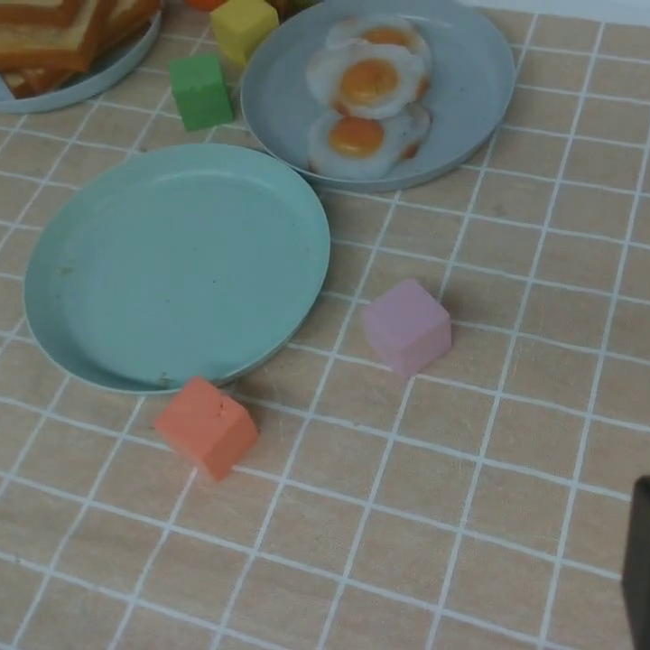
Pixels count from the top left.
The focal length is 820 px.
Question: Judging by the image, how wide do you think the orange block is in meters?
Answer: 0.049

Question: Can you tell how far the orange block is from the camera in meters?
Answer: 0.432

